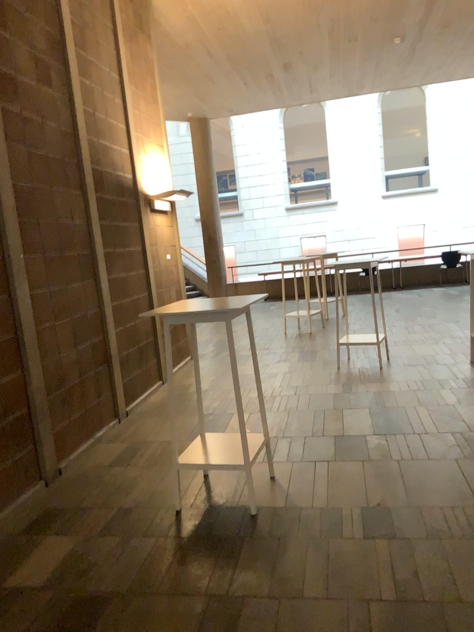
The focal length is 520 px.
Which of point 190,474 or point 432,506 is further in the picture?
point 190,474

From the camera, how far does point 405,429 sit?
389 centimetres

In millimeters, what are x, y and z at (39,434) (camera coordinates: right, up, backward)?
(-1343, -814, -3529)

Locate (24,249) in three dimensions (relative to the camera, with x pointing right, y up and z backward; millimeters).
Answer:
(-1431, 435, -3500)

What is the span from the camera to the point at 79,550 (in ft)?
8.98

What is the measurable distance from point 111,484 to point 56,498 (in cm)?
35

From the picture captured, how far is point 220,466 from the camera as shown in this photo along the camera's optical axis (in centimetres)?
301

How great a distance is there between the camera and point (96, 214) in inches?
185

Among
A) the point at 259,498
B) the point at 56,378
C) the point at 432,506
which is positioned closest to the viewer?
the point at 432,506

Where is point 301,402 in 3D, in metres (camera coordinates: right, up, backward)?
(0.58, -0.81, -4.77)

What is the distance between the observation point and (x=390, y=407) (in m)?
4.39

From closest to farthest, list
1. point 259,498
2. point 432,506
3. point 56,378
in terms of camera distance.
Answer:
1. point 432,506
2. point 259,498
3. point 56,378

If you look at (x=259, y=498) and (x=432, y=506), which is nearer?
(x=432, y=506)

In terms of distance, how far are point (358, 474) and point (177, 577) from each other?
1.35 m

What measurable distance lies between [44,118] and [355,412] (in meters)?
3.40

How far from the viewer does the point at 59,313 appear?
3.92 meters

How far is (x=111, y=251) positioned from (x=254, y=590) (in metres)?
3.48

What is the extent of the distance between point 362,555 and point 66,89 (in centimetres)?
415

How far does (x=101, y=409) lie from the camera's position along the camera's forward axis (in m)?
4.49

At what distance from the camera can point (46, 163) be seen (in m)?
3.94

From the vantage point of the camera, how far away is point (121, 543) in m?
2.77

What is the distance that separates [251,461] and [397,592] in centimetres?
103
